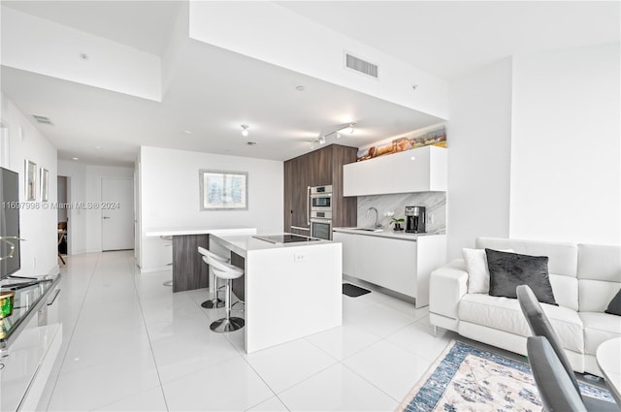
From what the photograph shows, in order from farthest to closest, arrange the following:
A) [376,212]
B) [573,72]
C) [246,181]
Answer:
[246,181]
[376,212]
[573,72]

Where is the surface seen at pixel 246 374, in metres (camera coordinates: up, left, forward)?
(-1.29, 0.48, 2.04)

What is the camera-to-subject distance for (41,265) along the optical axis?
421cm

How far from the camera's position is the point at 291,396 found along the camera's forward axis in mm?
1800

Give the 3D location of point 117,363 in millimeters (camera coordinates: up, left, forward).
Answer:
(-1276, 1563, 2174)

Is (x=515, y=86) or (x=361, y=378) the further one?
(x=515, y=86)

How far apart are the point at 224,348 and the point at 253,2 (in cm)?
292

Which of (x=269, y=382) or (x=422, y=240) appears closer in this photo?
(x=269, y=382)

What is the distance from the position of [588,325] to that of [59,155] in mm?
9156

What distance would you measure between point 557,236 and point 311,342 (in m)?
2.79

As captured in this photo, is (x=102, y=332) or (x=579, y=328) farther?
(x=102, y=332)

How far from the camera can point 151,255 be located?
5.23 meters

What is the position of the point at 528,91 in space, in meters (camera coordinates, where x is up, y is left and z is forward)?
(1.29, -2.45, 3.01)

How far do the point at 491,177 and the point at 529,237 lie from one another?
2.60 ft

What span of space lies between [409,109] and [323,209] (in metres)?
2.50

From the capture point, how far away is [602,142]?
2629 millimetres

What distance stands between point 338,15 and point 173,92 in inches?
70.1

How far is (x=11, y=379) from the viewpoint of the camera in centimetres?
150

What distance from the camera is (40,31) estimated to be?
232 centimetres

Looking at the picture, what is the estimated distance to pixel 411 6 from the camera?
7.32 feet

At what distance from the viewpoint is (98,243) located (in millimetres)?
7492

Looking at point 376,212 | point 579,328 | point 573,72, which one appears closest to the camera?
point 579,328

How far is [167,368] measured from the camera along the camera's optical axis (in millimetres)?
2104
